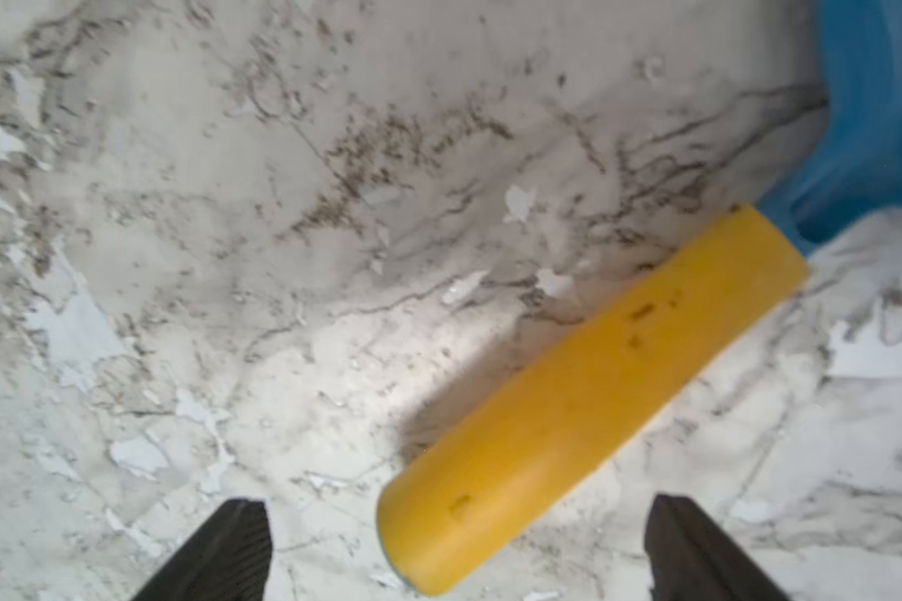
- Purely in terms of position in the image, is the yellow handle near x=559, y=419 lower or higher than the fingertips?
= higher
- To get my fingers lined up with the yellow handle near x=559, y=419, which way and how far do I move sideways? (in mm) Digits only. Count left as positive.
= -18
